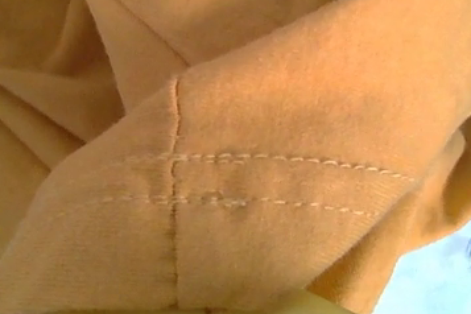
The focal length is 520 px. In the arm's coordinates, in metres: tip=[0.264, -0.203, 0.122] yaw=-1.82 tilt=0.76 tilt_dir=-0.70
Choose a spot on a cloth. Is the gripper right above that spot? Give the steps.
Cloth: pixel (158, 41)
Spot straight below the gripper: (97, 247)
Offset right in the image ~ -0.007 m, after correcting for the viewing angle (in raw pixels, the point is right of the landing spot)
Offset up in the image ~ 0.049 m
Image right, in the arm's axes = (cos(yaw), sin(yaw)) = (cos(-1.82), sin(-1.82)) = (-0.247, -0.969)
Image up, in the arm's axes = (-sin(yaw), cos(yaw)) = (0.969, -0.247)
Move = offset right * image right + offset up * image up = -0.007 * (-0.247, -0.969) + 0.049 * (0.969, -0.247) = (0.049, -0.005) m
Target = tip + move = (0.264, -0.203) + (0.049, -0.005) = (0.313, -0.208) m
Length of the move = sqrt(0.049**2 + (-0.005)**2) = 0.049 m
Lined up (within 0.02 m)? 0.049 >= 0.02, so no
